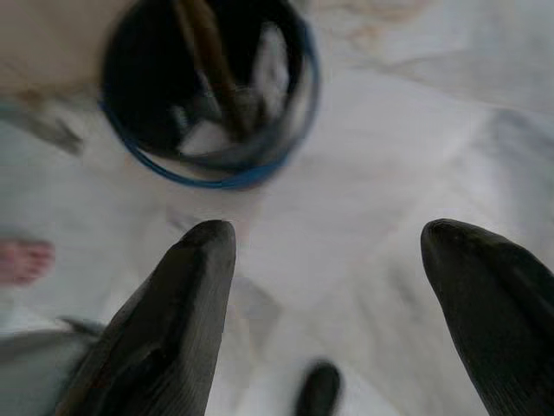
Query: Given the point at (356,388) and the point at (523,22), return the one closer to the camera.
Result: The point at (356,388) is nearer.
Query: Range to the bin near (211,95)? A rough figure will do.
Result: That's 55 centimetres.
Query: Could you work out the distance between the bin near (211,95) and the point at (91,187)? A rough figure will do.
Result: I get 45 centimetres.
